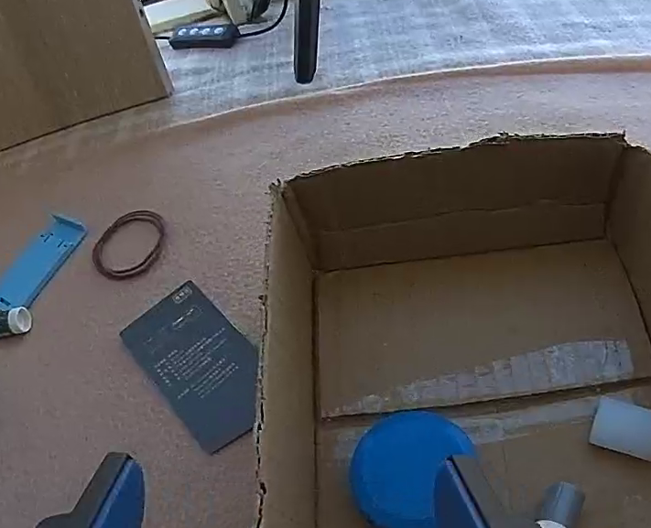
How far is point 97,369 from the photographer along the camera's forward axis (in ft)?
0.932

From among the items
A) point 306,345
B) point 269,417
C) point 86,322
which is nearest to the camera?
point 269,417

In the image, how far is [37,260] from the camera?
0.344m

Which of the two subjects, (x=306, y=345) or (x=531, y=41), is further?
(x=531, y=41)

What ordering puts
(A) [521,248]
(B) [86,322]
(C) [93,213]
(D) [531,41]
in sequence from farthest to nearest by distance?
(D) [531,41], (C) [93,213], (B) [86,322], (A) [521,248]

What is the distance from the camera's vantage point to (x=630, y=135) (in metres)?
0.314

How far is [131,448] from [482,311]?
0.590 feet

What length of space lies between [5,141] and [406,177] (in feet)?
1.309

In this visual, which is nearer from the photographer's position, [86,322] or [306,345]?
[306,345]

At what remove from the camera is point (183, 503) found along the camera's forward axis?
0.230m

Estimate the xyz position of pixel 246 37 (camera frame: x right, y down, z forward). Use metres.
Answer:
(-0.068, -0.204, 0.477)

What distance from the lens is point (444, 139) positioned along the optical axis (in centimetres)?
33.8

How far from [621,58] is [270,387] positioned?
0.349m

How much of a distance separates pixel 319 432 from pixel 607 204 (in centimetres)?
17.6

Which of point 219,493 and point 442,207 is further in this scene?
point 442,207

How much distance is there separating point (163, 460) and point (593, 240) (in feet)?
0.780

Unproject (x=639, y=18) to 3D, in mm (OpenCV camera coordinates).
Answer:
(273, -218, 403)

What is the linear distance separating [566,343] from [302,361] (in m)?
0.118

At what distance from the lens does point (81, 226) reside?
1.154 feet

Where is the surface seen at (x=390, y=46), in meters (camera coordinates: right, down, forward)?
(0.053, -0.173, 0.424)

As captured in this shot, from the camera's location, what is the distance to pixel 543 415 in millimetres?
219

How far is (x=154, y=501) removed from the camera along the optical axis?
233mm

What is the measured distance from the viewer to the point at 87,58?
41.2 cm
